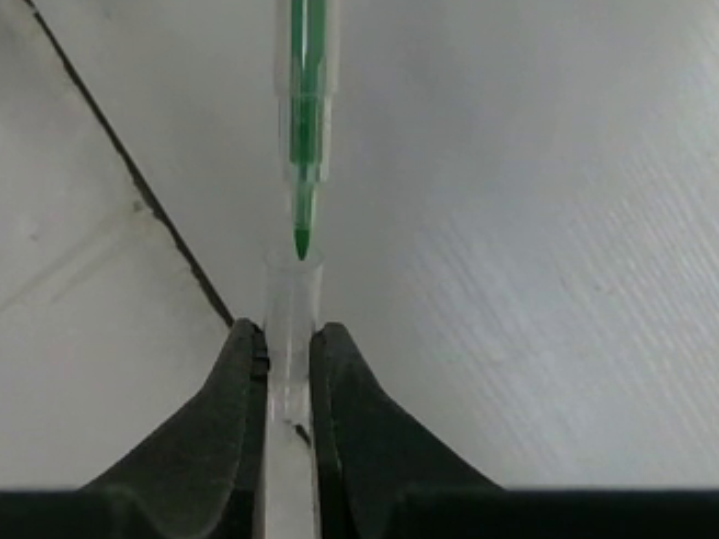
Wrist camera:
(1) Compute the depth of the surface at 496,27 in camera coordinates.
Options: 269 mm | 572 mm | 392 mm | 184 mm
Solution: 269 mm
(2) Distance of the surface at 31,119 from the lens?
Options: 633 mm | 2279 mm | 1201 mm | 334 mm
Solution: 334 mm
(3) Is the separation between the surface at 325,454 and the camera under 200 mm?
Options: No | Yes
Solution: Yes
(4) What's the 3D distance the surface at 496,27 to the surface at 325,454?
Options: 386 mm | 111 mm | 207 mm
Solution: 207 mm
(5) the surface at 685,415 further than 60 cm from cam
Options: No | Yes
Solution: No
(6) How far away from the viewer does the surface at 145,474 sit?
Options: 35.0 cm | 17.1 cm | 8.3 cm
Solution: 8.3 cm
